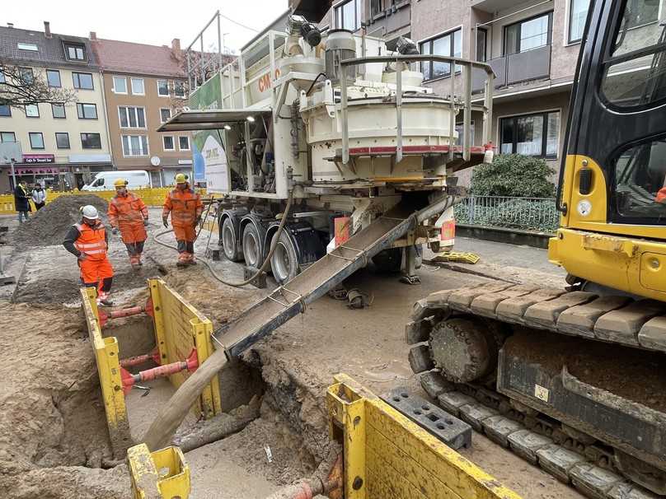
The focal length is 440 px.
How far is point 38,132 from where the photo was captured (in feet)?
115

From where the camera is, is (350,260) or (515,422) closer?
(515,422)

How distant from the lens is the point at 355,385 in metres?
2.61

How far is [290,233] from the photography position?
684 cm

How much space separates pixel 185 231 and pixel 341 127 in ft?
16.6

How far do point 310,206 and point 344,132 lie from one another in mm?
2513

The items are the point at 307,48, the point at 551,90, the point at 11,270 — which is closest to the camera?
the point at 307,48

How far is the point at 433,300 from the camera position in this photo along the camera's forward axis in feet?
11.0

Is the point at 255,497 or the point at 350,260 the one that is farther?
the point at 350,260

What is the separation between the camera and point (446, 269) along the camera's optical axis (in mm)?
8049

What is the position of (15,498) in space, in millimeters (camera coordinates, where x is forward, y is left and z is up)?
(2927, 2110, -1656)

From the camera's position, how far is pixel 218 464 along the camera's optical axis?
405 centimetres

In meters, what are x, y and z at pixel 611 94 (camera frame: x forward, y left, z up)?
(2.39, -1.51, 0.84)

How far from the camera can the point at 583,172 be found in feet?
8.19

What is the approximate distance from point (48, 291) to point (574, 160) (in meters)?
8.31

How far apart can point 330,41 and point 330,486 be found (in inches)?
209

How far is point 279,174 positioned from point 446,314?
4.06 meters

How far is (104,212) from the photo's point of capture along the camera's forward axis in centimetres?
1848

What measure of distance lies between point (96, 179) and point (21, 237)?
57.0 ft

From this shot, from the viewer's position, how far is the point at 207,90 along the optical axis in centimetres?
944

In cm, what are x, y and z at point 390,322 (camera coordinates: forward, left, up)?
(556, -72, -92)

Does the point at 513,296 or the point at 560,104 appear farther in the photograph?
the point at 560,104

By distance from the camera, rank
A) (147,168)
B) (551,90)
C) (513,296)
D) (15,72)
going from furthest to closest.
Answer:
(147,168), (15,72), (551,90), (513,296)
